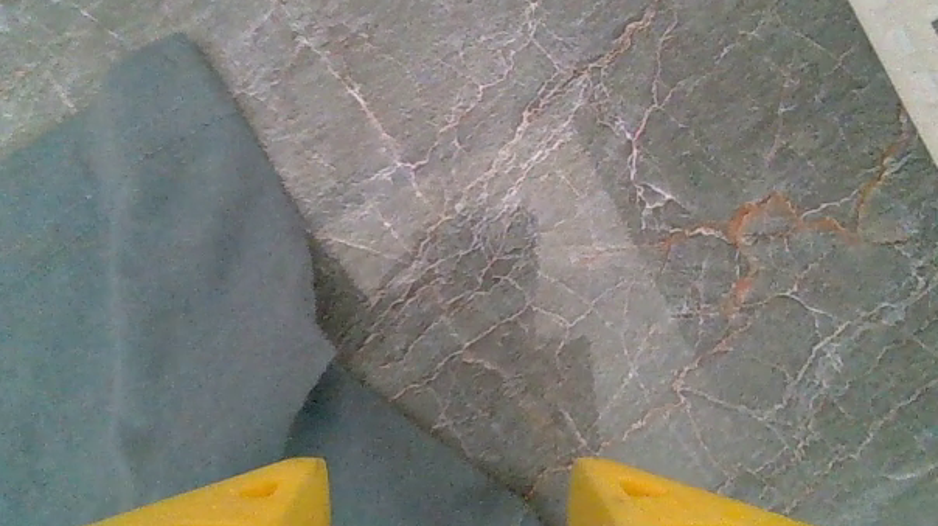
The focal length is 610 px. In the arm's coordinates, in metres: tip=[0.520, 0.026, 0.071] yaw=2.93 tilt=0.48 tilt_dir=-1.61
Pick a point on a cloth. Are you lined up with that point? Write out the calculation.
Cloth: at (138, 352)
Spot straight below the gripper: (467, 413)
Error right in the picture ≈ -0.080 m
Error up in the picture ≈ 0.014 m
Picture right, in the arm's axes = (cos(yaw), sin(yaw)) = (cos(2.93), sin(2.93)) = (-0.978, 0.210)
Picture up, in the arm's axes = (-sin(yaw), cos(yaw)) = (-0.210, -0.978)
Move = error right × picture right + error up × picture up = -0.080 × (-0.978, 0.210) + 0.014 × (-0.210, -0.978) = (0.075, -0.030) m
Target = tip + move = (0.520, 0.026) + (0.075, -0.030) = (0.595, -0.004) m
Length of the move = √(0.075² + (-0.030)²) = 0.081 m
Lined up (within 0.02 m)? 0.081 ≥ 0.02, so no
